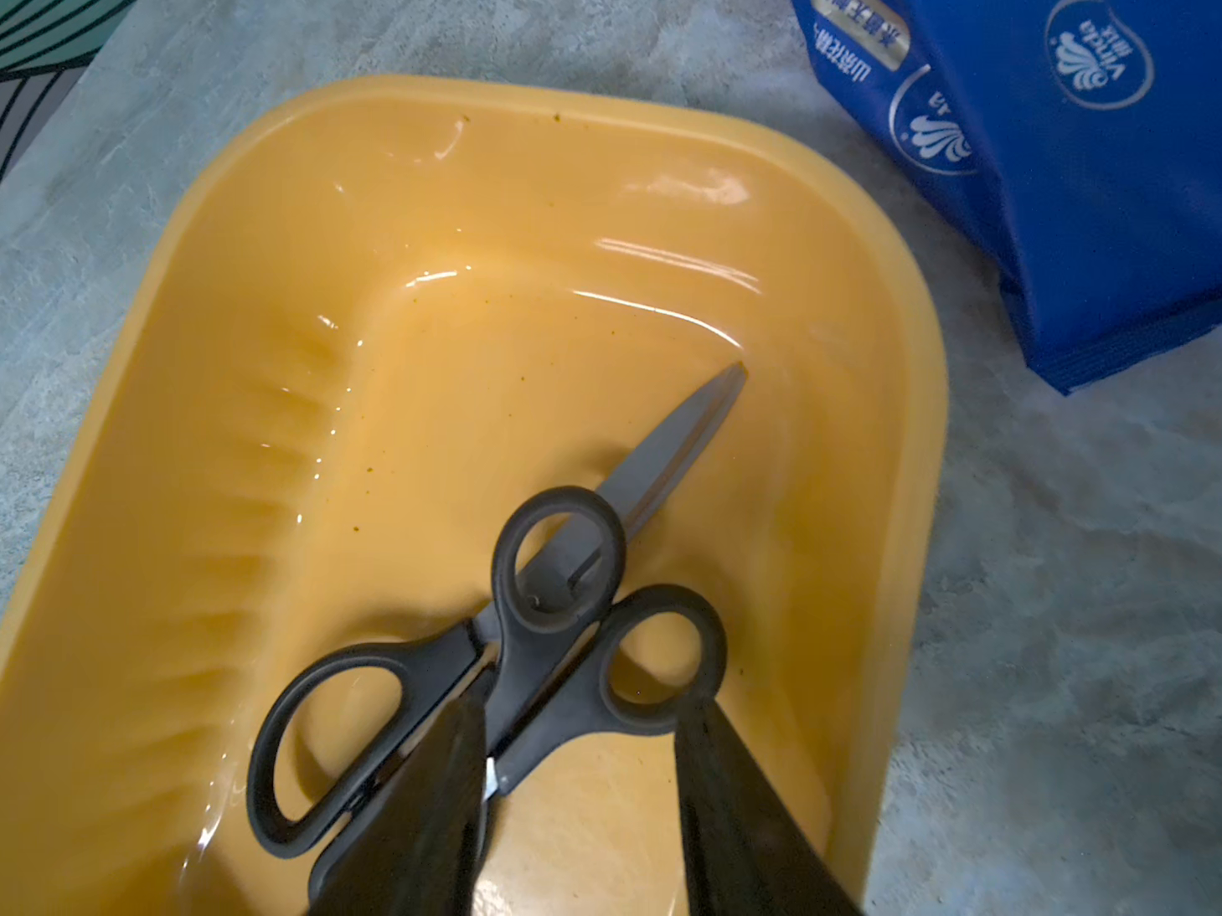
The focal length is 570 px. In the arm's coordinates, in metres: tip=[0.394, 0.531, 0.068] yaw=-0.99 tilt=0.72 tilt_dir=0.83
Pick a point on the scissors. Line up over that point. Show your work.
Scissors: at (546, 687)
Spot straight below the gripper: (603, 679)
Gap right in the picture ≈ -0.013 m
Gap up in the picture ≈ -0.002 m
Picture right, in the arm's axes = (cos(yaw), sin(yaw)) = (cos(-0.99), sin(-0.99)) = (0.549, -0.836)
Picture up, in the arm's axes = (-sin(yaw), cos(yaw)) = (0.836, 0.549)
Move = gap right * picture right + gap up * picture up = -0.013 * (0.549, -0.836) + (-0.002) * (0.836, 0.549) = (-0.009, 0.010) m
New position = tip + move = (0.394, 0.531) + (-0.009, 0.010) = (0.385, 0.541) m
Distance to move = sqrt((-0.009)^2 + 0.010^2) = 0.013 m
Lined up to begin with (within 0.02 m)? 0.013 < 0.02, so yes
